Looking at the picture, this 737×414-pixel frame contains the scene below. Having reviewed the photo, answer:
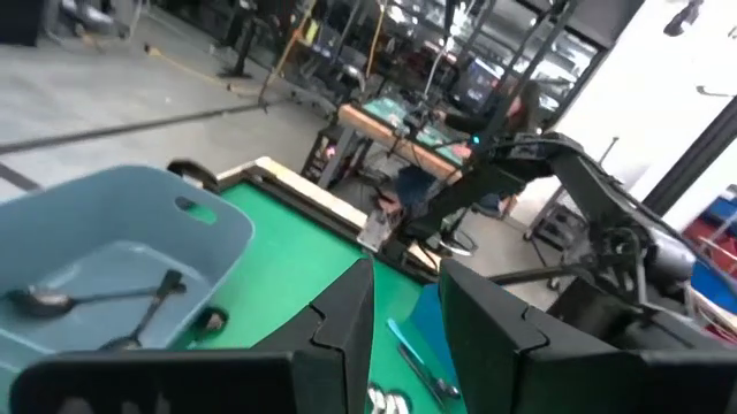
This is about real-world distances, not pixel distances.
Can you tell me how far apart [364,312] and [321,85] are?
5053 mm

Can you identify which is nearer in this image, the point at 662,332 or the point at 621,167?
the point at 662,332

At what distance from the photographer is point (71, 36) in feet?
10.014

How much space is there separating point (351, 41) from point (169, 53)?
78.20 inches

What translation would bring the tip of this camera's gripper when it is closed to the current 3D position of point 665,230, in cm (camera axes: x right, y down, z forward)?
(27.8, 0.1, 25.4)

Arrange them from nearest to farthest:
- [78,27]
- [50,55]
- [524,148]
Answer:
[524,148] < [50,55] < [78,27]

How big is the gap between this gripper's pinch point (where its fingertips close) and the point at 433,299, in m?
0.562

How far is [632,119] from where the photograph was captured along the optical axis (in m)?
4.751

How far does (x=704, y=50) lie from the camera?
4.209 m

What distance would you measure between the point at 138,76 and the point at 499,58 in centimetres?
388.0

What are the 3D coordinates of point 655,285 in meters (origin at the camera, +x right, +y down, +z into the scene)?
(0.260, 0.069, 0.338)

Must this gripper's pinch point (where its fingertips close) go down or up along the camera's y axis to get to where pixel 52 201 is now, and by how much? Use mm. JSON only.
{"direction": "up", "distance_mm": 28}

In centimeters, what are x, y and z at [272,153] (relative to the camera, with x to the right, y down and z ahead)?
(-83.1, -47.4, 309.9)

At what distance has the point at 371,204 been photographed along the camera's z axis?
2712 millimetres

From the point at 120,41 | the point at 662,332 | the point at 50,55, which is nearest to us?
the point at 662,332

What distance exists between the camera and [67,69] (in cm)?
257.5

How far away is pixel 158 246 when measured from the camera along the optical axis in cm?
50.6

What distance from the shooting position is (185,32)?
16.106 ft

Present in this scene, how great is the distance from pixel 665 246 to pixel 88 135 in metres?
2.592

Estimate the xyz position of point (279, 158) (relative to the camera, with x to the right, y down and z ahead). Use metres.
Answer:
(-0.773, -0.435, 3.098)

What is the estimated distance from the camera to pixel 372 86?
4.559 m

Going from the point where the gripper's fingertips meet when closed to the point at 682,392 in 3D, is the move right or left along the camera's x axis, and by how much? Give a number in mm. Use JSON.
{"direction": "right", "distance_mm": 20}

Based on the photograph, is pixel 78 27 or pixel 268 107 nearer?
pixel 78 27

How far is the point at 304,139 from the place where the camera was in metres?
3.741

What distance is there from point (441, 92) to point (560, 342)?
359.1cm

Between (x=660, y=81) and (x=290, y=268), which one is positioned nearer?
(x=290, y=268)

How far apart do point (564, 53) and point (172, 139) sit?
196.97 inches
